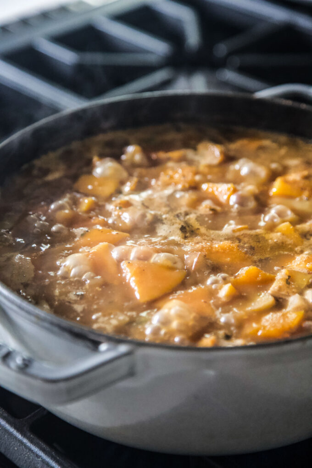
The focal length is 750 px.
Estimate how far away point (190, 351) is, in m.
0.350
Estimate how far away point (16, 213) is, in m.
0.529
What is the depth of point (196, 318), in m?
0.422
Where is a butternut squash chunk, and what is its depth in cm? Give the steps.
Position in the image: (150, 279)
Opposite edges: (125, 275), (180, 282)
Apparent size = sqrt((180 - 125)**2 + (282 - 275)**2) = 55 px
Physical size ~ 3.3 cm
Depth = focal length * physical size / apparent size = 750 * 3.3 / 55 = 45.0 cm
